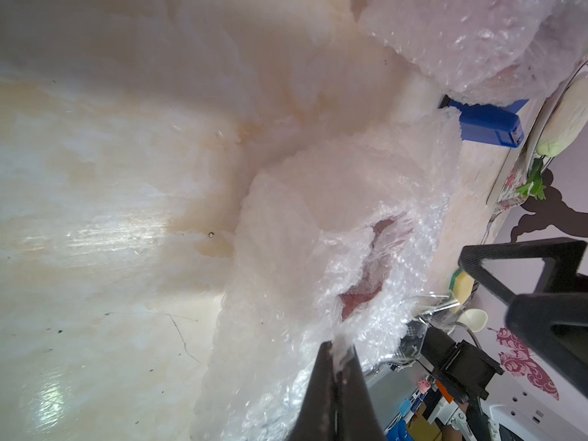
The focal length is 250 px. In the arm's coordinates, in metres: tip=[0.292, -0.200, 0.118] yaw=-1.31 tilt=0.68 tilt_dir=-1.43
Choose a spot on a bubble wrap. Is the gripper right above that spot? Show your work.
Bubble wrap: at (500, 50)
Where the gripper would land: (234, 234)
Gap right in the image: about 0.095 m
Gap up in the image: about 0.094 m
Image right, in the arm's axes = (cos(yaw), sin(yaw)) = (cos(-1.31), sin(-1.31)) = (0.258, -0.966)
Image up, in the arm's axes = (-sin(yaw), cos(yaw)) = (0.966, 0.258)
Move = gap right * image right + gap up * image up = 0.095 * (0.258, -0.966) + 0.094 * (0.966, 0.258) = (0.115, -0.068) m
Goal = tip + move = (0.292, -0.200) + (0.115, -0.068) = (0.407, -0.268) m
Length of the move = sqrt(0.115^2 + (-0.068)^2) = 0.134 m
Lined up (within 0.02 m)? 0.134 >= 0.02, so no
